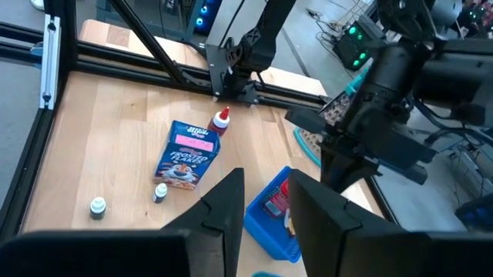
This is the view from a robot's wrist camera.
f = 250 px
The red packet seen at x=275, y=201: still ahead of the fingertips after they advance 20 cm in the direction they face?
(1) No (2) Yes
(2) Yes
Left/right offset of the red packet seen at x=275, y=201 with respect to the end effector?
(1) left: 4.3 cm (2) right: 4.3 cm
(2) right: 4.3 cm
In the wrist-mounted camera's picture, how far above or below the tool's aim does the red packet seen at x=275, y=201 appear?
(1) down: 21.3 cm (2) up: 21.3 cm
(1) down: 21.3 cm
